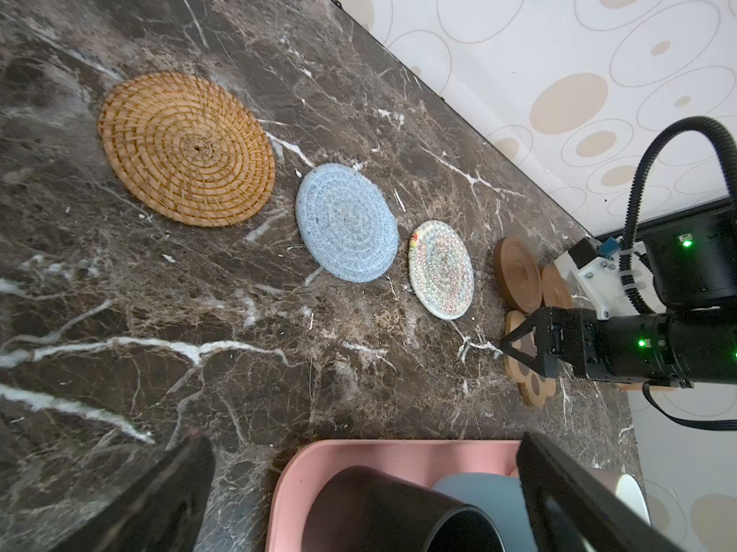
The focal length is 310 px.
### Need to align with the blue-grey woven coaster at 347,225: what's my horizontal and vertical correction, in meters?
left by 0.013m and up by 0.002m

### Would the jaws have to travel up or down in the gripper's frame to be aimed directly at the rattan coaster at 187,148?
up

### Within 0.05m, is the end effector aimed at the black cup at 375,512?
no

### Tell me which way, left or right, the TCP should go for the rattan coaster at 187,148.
left

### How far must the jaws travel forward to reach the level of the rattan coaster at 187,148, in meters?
0.164m

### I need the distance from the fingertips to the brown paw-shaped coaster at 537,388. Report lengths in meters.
0.400m

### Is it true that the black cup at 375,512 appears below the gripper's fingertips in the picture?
yes

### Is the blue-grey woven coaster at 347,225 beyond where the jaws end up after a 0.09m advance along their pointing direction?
yes

